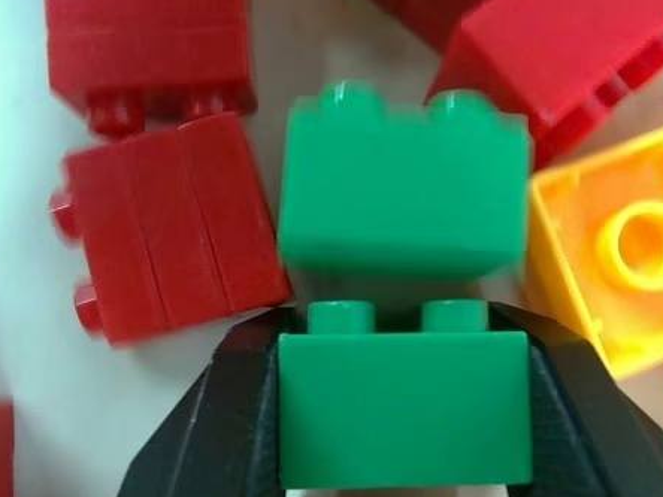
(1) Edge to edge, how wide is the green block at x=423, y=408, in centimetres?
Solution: 1.9 cm
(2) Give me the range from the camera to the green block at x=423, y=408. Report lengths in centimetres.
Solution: 7.4 cm
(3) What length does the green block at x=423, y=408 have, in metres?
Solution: 0.032 m
